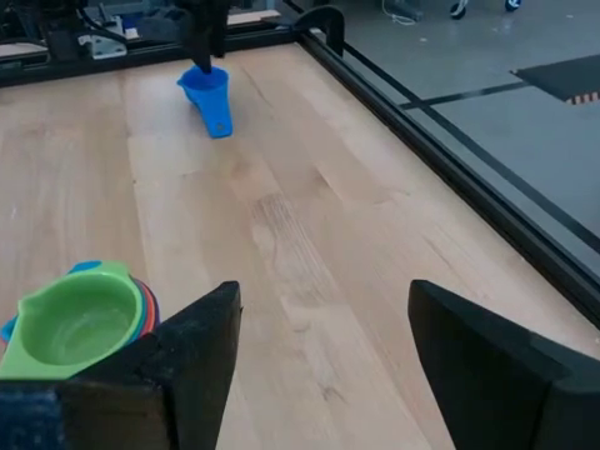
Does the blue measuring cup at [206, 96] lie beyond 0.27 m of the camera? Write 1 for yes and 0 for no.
1
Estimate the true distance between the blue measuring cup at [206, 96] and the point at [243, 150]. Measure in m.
0.09
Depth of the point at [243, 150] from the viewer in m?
0.46
